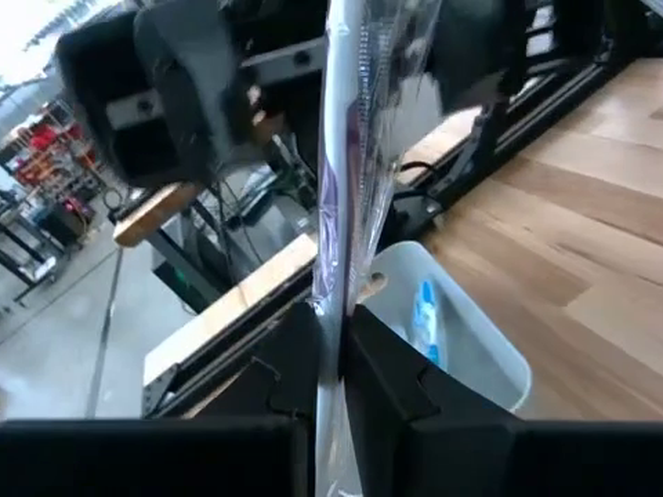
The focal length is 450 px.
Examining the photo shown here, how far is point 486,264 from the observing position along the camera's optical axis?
17.85 inches

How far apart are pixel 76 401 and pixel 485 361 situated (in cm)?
293.3

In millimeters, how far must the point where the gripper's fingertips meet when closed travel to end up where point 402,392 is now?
45

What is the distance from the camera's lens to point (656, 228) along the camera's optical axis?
1.253 ft

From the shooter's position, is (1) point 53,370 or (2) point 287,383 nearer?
(2) point 287,383

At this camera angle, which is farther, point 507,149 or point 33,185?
point 33,185

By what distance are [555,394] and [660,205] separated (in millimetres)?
195

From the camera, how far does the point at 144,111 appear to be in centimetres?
15.9

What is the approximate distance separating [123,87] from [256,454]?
0.156 metres

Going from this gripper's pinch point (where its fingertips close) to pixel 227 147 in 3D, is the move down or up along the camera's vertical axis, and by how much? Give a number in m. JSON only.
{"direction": "up", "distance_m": 0.056}

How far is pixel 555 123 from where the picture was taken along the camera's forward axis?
56.0cm

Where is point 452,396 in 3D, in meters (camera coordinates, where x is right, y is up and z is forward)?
(0.017, -0.021, 0.065)

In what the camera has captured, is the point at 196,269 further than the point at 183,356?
Yes

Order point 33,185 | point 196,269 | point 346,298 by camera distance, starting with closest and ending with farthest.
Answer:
point 346,298 < point 196,269 < point 33,185

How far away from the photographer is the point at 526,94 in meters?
0.588

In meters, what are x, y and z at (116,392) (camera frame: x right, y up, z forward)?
(-1.224, -0.823, 2.441)

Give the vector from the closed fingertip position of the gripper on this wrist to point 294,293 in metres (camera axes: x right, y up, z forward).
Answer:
(-0.051, -0.039, 0.476)

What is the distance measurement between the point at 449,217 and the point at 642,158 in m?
0.190

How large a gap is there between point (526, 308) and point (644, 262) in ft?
0.300

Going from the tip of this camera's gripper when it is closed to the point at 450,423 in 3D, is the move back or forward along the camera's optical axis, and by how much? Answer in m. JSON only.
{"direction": "back", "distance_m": 0.052}

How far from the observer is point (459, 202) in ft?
1.807

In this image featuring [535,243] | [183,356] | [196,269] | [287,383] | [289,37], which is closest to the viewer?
[287,383]

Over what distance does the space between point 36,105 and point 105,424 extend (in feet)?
17.698

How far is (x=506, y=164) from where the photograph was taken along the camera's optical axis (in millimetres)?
553

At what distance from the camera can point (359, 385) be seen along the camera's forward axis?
81 mm

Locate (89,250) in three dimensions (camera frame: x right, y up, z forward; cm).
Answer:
(-282.9, -2.4, 499.7)

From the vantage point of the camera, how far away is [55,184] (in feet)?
15.060
